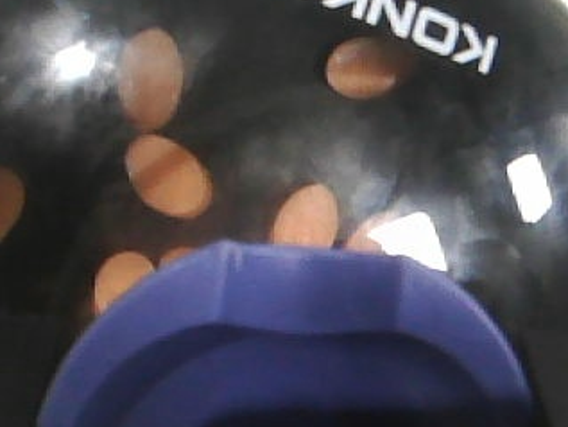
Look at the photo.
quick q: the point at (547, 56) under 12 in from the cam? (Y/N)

Y

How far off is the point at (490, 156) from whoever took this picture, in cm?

It's roughly 21.4 cm from the lens.

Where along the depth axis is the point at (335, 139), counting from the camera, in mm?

It's 239 mm away.

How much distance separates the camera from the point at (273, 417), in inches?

Looks like 4.0 in.

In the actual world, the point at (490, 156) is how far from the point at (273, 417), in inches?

roughly 5.1 in

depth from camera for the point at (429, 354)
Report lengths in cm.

Somewhere near 9.5 cm.

